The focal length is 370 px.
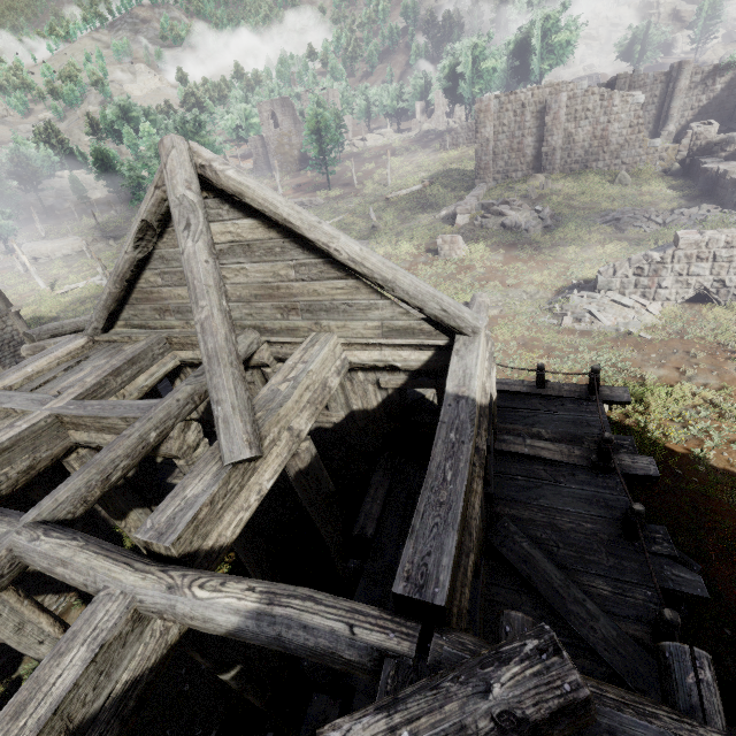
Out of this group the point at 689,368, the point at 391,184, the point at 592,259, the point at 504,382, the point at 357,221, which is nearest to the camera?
the point at 504,382

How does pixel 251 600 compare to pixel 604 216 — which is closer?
pixel 251 600

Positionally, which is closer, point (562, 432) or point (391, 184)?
point (562, 432)

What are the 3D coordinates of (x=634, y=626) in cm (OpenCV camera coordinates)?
(350, 340, 484)

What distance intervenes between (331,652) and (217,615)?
92 centimetres

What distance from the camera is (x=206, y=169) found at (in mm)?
5434

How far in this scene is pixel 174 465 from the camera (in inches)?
343

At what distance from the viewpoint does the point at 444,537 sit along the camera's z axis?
300cm

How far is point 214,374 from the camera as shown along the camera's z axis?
4219mm

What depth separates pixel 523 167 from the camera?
29.9 meters

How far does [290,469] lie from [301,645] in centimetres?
313

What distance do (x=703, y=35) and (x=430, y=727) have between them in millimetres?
112224

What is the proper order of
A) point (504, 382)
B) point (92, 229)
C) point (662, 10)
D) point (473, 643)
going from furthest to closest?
point (662, 10) > point (92, 229) > point (504, 382) > point (473, 643)

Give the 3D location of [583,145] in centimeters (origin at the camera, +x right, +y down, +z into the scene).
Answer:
(1627, -1679, 2777)

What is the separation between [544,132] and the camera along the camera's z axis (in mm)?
27891

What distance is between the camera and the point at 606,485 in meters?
6.64

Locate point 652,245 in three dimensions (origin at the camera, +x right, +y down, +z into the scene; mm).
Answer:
(14139, -6084, 18281)

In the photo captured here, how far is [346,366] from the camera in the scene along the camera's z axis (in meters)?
6.71

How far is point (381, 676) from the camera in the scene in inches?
88.7

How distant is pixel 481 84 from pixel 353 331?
198 feet

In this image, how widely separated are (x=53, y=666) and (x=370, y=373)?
5325 mm

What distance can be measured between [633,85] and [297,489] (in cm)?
4392

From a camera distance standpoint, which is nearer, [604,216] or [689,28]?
[604,216]
